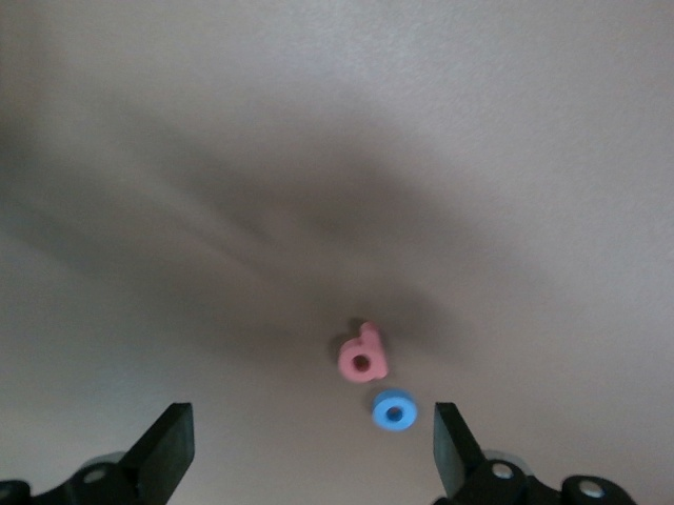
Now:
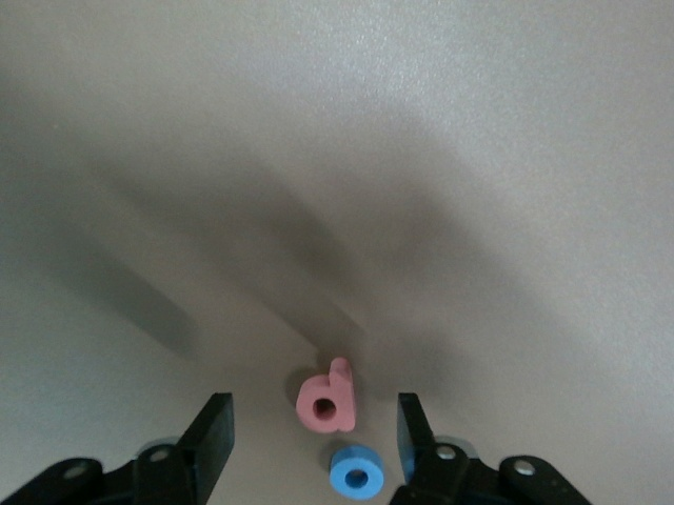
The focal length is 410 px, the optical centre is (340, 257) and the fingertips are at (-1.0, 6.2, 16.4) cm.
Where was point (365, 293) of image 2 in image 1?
[378, 265]
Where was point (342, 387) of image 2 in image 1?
[372, 345]
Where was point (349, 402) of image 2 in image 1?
[380, 356]
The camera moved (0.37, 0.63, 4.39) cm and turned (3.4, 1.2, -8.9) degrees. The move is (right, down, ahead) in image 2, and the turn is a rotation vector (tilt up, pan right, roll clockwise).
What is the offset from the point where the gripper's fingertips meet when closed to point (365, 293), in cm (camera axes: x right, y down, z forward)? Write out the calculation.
In image 1: (378, 265)
Lens distortion: small
With the camera's turn undone = (378, 265) rotated by (-3.4, -1.2, 8.9) degrees = (366, 294)
Parallax in x = 366 − 365 = 1 px, too small to triangulate
Estimated depth ≈ 16.5 cm
Right of the camera = (x − centre x) × depth / focal length = (365 − 340) × 16.5 / 410 = 1.0 cm
Down from the camera = (y − centre y) × depth / focal length = (293 − 257) × 16.5 / 410 = 1.4 cm
From the fingertips = (right, down, depth) − fingertips = (1.0, 1.4, 16.5) − (-1.0, 6.2, 16.4) = (2.0, -4.8, 0.1) cm
Would closing now pinch that exact spot? no
